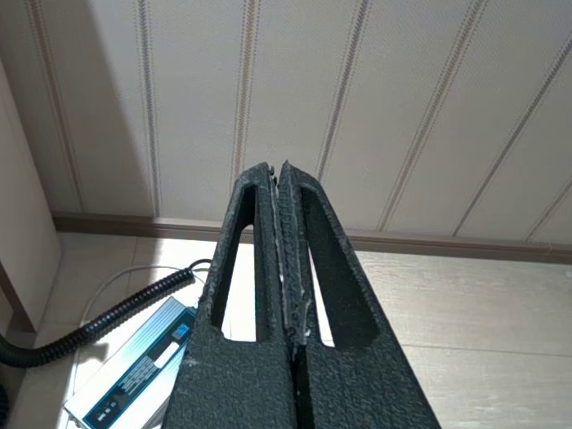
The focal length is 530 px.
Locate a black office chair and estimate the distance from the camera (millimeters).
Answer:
I don't see any black office chair in this image.
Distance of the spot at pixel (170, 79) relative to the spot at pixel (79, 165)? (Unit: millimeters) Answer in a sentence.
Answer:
A straight line from the spot at pixel (79, 165) to the spot at pixel (170, 79) would be 235 mm long.
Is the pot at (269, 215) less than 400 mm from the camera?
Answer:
I don't see any pot in this image.
